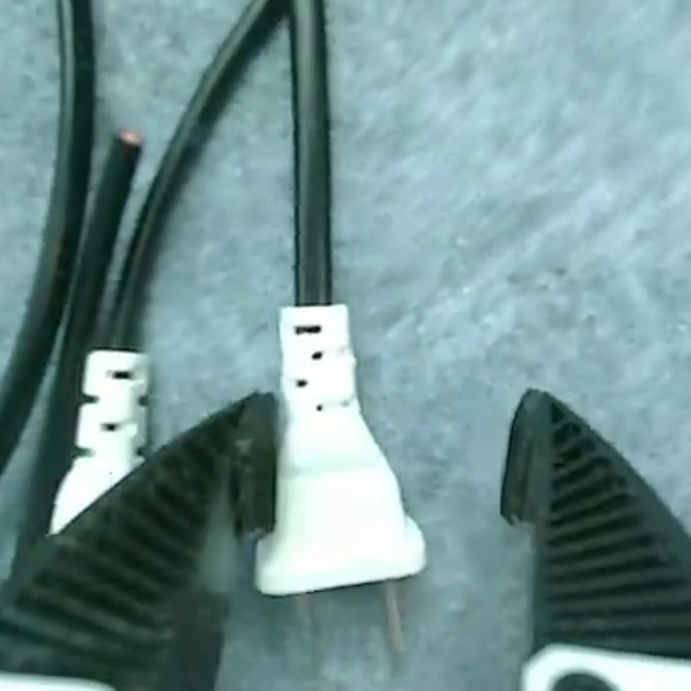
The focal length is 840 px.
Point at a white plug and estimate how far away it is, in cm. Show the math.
Position in the image: (344, 527)
Edge pixels: (340, 305), (340, 585)
Size in pixels = 585 − 305 = 280 px
True size ≈ 3.8 cm
Distance = focal length × true size ÷ size in pixels = 840 × 3.8 ÷ 280 = 11.4 cm
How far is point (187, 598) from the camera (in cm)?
8.9
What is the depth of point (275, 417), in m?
0.11
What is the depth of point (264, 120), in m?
0.13
